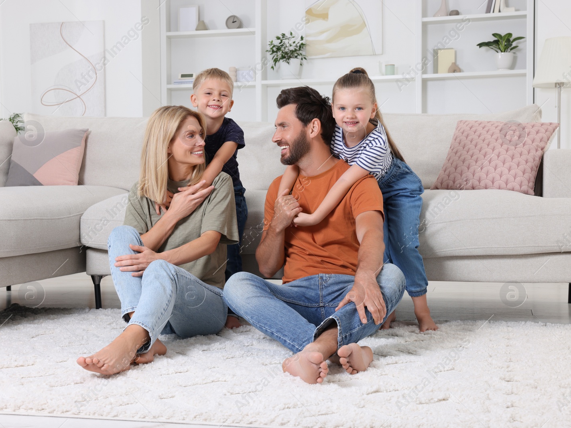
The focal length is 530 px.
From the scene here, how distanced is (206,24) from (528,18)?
8.59 ft

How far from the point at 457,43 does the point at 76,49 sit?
314cm

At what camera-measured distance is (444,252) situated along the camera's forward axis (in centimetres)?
175

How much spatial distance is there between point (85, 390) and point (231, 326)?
0.65 metres

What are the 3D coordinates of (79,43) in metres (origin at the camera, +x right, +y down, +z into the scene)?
(-1.72, -1.42, 4.43)

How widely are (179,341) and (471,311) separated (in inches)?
46.7

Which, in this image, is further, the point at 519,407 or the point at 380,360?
the point at 380,360

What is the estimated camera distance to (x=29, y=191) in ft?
6.35

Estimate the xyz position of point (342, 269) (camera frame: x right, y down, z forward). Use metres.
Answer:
(0.16, 0.15, 1.47)

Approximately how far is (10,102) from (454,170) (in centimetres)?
389

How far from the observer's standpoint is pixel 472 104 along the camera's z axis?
14.4 ft

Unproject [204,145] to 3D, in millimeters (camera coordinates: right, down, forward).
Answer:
(-266, -227, 1749)

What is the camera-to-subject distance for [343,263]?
4.83 ft

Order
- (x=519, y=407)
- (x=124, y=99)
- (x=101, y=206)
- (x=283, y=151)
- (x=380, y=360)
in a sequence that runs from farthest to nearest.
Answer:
(x=124, y=99) > (x=101, y=206) > (x=283, y=151) > (x=380, y=360) > (x=519, y=407)

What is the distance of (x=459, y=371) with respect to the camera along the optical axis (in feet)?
4.11

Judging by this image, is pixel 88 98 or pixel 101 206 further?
pixel 88 98

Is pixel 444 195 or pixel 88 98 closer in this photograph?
pixel 444 195

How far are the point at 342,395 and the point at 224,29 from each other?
4155 millimetres

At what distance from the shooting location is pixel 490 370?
4.12 ft

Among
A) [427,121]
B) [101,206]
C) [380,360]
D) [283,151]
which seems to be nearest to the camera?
[380,360]

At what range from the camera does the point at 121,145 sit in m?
2.57

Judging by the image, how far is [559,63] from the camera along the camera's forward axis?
11.9 ft

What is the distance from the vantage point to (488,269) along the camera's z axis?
5.77ft
